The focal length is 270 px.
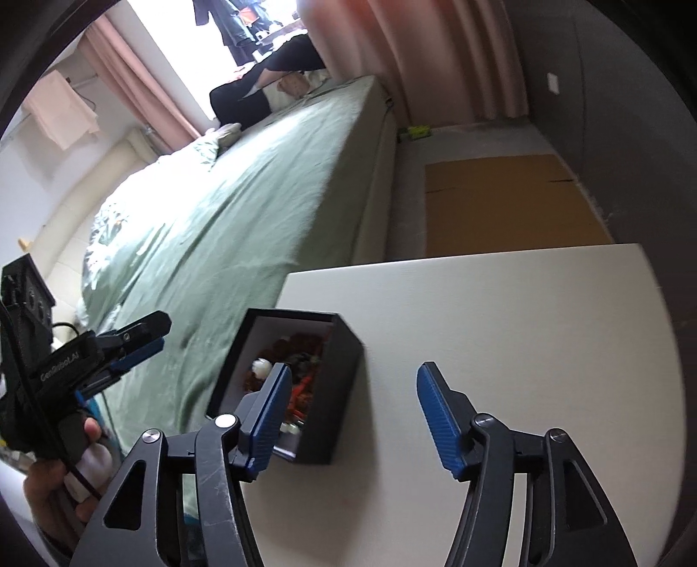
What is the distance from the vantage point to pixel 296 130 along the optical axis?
804 mm

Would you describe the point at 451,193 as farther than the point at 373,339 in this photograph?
Yes

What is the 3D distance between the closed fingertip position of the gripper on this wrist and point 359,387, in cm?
10.4

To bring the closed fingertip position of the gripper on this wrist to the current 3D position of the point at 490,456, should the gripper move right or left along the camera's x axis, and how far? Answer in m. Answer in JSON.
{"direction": "right", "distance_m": 0.037}

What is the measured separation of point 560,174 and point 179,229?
147.9 centimetres

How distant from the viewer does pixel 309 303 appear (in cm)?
30.3

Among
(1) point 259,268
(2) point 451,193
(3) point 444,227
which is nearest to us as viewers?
(1) point 259,268

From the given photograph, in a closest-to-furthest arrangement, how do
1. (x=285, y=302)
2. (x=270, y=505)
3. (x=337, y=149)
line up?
(x=270, y=505) < (x=285, y=302) < (x=337, y=149)

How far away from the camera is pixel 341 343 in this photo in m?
0.207

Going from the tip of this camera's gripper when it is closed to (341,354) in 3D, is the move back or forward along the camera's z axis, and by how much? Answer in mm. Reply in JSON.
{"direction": "forward", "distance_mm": 78}

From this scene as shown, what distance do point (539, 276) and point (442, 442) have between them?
20.6cm

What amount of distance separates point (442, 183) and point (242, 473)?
116.0cm

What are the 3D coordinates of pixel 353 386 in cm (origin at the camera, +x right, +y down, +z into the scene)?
(0.1, 7.5, 22.8)

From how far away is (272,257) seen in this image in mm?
385

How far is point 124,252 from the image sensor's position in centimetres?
67.0

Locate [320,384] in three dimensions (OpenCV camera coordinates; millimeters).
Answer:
(-22, 59, 181)

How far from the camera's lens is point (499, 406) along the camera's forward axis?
0.554 feet

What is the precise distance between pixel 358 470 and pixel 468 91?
1573 millimetres

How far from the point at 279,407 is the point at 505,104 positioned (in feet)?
5.408

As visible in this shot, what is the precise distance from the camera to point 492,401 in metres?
0.173

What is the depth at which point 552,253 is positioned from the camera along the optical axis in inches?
8.24

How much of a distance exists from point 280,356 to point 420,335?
0.137 meters

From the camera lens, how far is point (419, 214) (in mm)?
957

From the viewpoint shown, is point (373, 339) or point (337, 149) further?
point (337, 149)

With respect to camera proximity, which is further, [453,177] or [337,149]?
[453,177]

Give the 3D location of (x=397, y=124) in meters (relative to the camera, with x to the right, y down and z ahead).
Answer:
(0.262, -1.006, 1.289)

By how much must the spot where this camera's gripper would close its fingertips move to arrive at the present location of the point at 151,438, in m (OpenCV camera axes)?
(-0.065, 0.007, -0.070)
